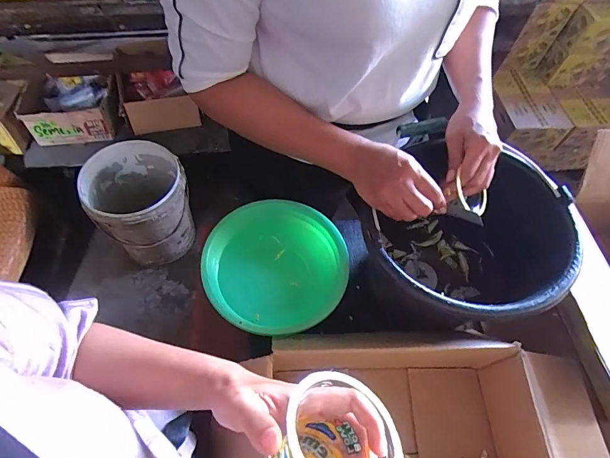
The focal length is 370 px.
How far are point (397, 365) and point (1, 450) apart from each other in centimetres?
51.9

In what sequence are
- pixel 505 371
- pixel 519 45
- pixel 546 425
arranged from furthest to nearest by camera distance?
pixel 519 45, pixel 505 371, pixel 546 425

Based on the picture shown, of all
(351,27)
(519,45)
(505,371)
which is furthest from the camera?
(519,45)

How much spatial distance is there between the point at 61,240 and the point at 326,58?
1436mm

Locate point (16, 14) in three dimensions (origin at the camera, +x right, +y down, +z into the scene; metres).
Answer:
(-0.675, -0.500, 0.861)

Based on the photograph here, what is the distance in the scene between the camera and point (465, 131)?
19.24 inches

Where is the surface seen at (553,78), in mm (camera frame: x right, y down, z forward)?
(1014, -616, 1506)

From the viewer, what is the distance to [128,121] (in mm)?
1250

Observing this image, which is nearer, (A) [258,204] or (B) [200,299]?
(A) [258,204]

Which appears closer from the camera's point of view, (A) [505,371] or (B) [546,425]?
(B) [546,425]

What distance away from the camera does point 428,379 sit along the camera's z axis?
58.7cm

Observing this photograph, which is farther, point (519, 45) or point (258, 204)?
point (519, 45)

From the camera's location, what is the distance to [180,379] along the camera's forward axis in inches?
11.92

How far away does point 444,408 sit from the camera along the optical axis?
0.571m

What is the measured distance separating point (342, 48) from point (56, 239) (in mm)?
1470

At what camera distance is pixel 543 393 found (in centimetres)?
47.6

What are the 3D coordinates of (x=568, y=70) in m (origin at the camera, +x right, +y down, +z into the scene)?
(1.047, -0.630, 1.463)

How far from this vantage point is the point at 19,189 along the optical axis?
3.719 ft

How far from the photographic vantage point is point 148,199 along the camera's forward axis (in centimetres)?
135.7

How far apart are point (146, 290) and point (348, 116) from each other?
3.600 feet

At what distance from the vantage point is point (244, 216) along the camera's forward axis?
641 millimetres

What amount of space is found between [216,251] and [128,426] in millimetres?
348

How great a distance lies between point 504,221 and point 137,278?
3.984 ft
